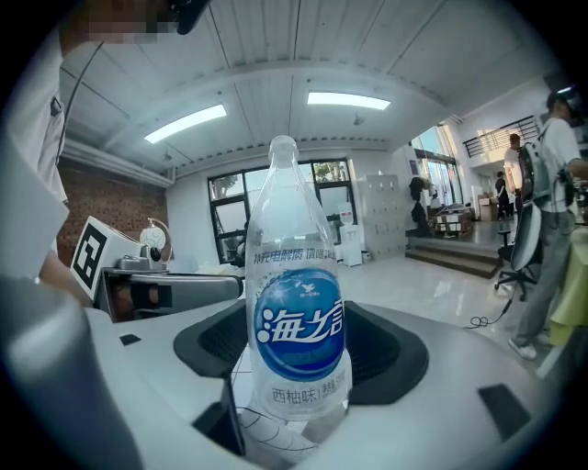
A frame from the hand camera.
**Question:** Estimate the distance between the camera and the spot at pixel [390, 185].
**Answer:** around 9 feet

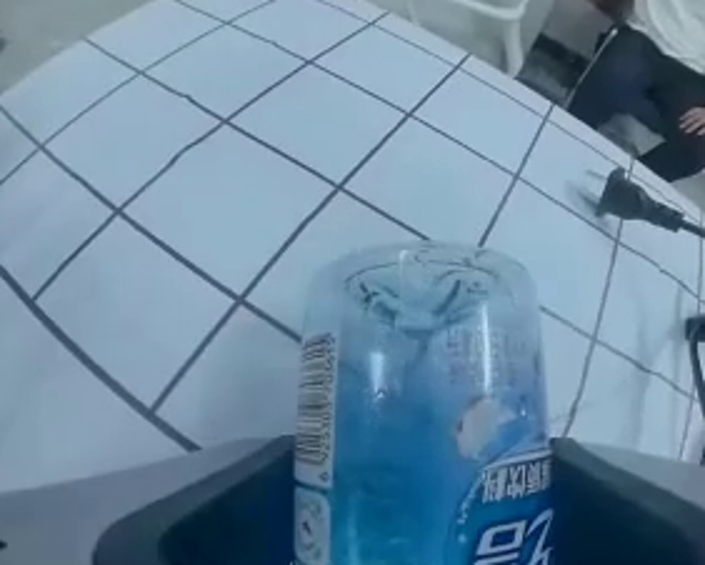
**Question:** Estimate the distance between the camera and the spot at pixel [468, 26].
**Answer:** around 3 feet

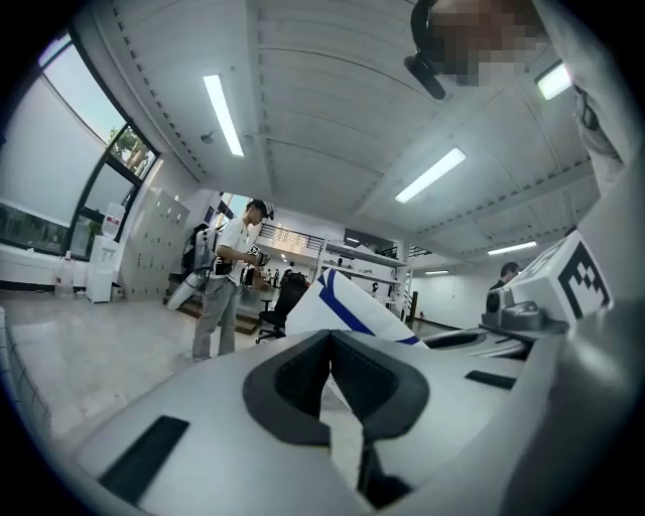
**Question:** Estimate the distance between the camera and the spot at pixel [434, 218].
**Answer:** around 9 feet

